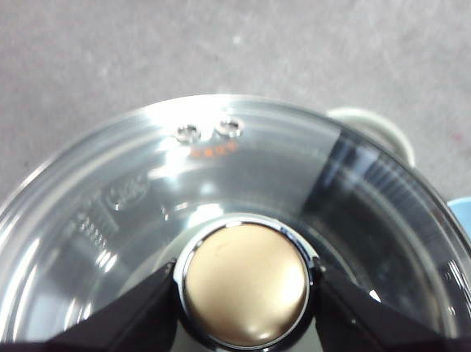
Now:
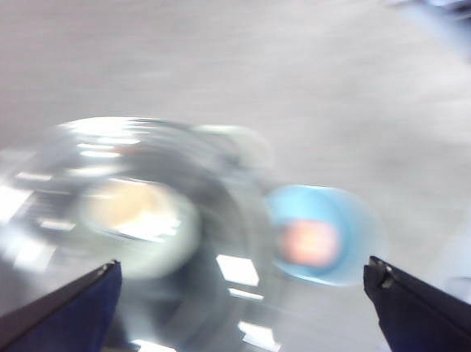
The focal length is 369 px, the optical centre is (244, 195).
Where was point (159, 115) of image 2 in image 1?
[264, 91]
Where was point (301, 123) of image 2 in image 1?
[457, 99]
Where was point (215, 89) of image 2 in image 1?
[336, 55]
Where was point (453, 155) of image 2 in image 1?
out of view
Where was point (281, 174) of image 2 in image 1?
[432, 174]
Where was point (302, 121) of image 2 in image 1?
[459, 97]
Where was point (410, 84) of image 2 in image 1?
out of view
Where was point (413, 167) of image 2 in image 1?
out of view
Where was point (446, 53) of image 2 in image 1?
out of view
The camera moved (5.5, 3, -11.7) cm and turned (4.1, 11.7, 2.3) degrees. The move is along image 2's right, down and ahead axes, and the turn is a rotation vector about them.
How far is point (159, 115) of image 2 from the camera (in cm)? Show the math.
Match in image 1: (264, 91)
Lens distortion: small
With the camera's turn undone = (264, 91) rotated by (-4.1, -11.7, -2.3) degrees = (185, 119)
Disparity in x = 185 − 159 = 26 px
Pixels from centre = 185 − 244 = -59 px
Depth = (focal length × move right − pixels from centre × move ahead) / disparity = (369 × 5.5 − (-59) × (-11.7)) / 26 = (2029.5 − 690.3) / 26 = 1339.2 / 26 = 51.5 cm
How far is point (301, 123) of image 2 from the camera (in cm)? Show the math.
Match in image 1: (457, 99)
Lens distortion: small
With the camera's turn undone = (457, 99) rotated by (-4.1, -11.7, -2.3) degrees = (361, 128)
Disparity in x = 361 − 301 = 60 px
Pixels from centre = 361 − 244 = 117 px
Depth = (focal length × move right − pixels from centre × move ahead) / disparity = (369 × 5.5 − 117 × (-11.7)) / 60 = (2029.5 − (-1368.9)) / 60 = 3398.4 / 60 = 56.6 cm
